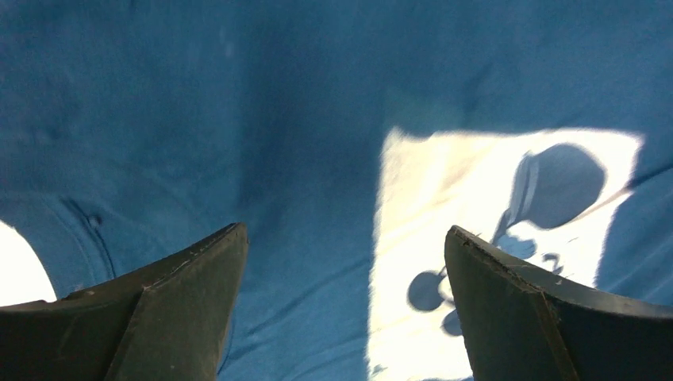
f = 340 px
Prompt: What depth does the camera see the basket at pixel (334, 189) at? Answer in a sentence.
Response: This photo doesn't show any basket.

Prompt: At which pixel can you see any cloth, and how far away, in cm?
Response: (239, 119), 15.8 cm

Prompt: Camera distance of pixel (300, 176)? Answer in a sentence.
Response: The depth of pixel (300, 176) is 17.4 cm.

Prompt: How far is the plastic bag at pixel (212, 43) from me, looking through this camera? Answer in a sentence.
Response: I don't see the plastic bag anywhere in the frame.

